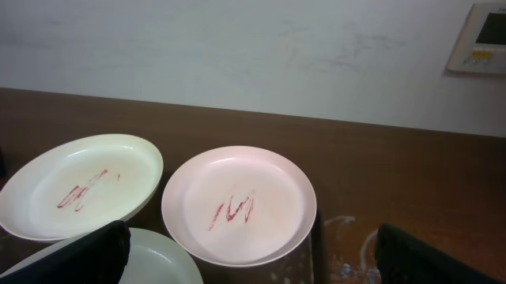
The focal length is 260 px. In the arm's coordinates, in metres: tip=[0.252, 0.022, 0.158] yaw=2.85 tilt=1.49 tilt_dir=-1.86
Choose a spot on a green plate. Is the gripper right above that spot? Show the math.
Green plate: pixel (161, 263)
Going straight down, the gripper lands: below the picture
Error right in the picture ≈ -0.083 m
Error up in the picture ≈ 0.100 m
Picture right, in the arm's axes = (cos(yaw), sin(yaw)) = (cos(2.85), sin(2.85)) = (-0.958, 0.287)
Picture up, in the arm's axes = (-sin(yaw), cos(yaw)) = (-0.287, -0.958)
Move = error right × picture right + error up × picture up = -0.083 × (-0.958, 0.287) + 0.100 × (-0.287, -0.958) = (0.051, -0.120) m
Goal = tip + move = (0.252, 0.022) + (0.051, -0.120) = (0.303, -0.098) m
Distance to move = √(0.051² + (-0.120)²) = 0.130 m
Lined up (within 0.02 m)? 0.130 ≥ 0.02, so no
